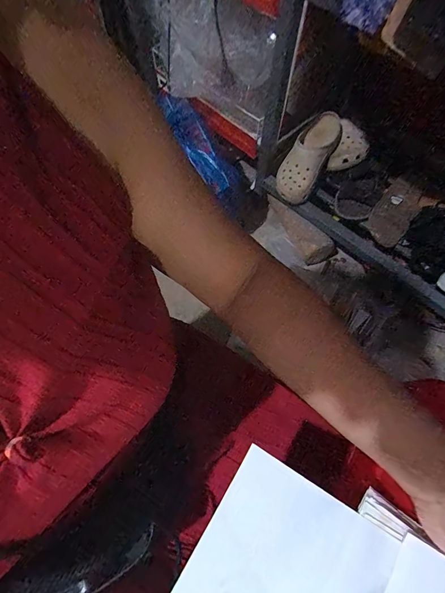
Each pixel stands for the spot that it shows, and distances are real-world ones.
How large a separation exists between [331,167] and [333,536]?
88.2 cm

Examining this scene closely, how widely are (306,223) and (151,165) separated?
74.9cm

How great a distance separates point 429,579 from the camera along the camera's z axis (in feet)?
0.73

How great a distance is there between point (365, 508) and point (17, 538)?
0.22 meters

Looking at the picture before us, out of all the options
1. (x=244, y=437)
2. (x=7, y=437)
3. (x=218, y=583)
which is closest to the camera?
(x=7, y=437)

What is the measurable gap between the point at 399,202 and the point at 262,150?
378 mm

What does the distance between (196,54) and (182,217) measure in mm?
769

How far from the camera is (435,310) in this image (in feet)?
2.67

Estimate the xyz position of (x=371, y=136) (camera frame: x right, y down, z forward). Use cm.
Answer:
(37.3, -40.2, 83.5)

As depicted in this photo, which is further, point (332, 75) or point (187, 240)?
point (332, 75)

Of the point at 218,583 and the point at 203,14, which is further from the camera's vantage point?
the point at 203,14

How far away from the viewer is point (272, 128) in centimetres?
84.9

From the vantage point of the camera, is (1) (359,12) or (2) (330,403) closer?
(2) (330,403)

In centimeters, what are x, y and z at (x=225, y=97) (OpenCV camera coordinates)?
(0.7, -51.1, 85.3)

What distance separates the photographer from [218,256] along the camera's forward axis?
0.29 metres

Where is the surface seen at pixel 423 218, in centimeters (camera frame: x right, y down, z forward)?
(47.9, -18.6, 79.4)

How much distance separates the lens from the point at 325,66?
826 millimetres

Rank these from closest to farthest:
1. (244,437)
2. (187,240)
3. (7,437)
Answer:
(7,437) → (187,240) → (244,437)

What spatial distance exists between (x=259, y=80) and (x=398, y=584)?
2.896ft

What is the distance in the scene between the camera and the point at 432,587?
0.22m

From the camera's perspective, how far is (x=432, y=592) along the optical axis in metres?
0.22

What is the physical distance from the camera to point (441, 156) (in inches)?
30.12

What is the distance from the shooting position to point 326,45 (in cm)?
73.7
